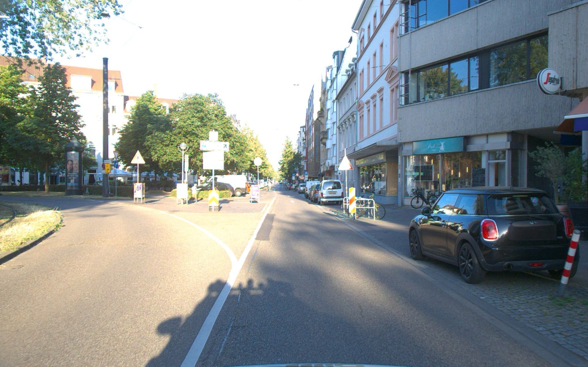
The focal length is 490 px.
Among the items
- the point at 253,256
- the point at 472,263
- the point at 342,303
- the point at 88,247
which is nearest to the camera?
the point at 342,303

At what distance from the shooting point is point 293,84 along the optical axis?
3595 centimetres

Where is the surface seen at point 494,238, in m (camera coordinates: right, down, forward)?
(2.92, 0.83, 7.36)

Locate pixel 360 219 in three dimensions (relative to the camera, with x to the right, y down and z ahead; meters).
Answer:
(2.72, 1.62, 21.70)

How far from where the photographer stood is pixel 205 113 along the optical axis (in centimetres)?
4776

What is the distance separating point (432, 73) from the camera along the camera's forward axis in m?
28.7

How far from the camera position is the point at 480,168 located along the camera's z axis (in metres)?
24.2

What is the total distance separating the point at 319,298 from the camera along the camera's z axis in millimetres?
6821

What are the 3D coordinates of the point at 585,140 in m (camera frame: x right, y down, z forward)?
(7.21, -0.96, 12.43)

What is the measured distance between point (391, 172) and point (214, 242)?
22.8 m

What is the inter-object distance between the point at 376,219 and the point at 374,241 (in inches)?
312

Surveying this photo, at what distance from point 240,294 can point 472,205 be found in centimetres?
405

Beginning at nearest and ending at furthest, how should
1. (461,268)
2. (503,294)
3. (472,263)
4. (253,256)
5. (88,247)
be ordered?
(503,294), (472,263), (461,268), (253,256), (88,247)

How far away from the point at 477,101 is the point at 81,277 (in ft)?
67.0

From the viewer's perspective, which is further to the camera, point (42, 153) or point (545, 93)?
point (42, 153)

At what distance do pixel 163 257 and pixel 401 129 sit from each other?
20.8 meters

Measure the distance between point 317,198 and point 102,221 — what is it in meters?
23.8

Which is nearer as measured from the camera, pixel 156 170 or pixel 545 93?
pixel 545 93

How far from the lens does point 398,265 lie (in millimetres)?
9424

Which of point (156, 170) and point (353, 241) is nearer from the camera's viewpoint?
point (353, 241)

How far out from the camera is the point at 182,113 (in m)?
47.4

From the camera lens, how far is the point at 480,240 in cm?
759

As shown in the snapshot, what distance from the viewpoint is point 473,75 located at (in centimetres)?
2921
